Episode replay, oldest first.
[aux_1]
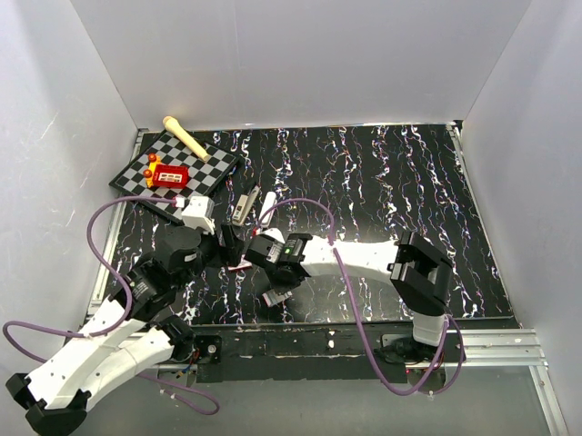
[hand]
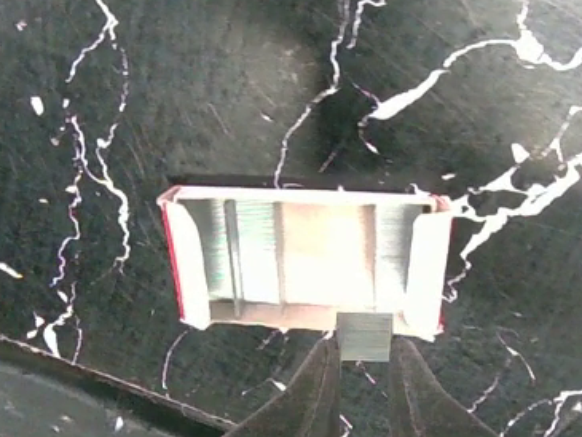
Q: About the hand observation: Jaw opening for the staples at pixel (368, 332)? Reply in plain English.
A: About 1.3 cm across.
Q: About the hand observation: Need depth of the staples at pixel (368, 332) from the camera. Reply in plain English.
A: Around 15.2 cm.
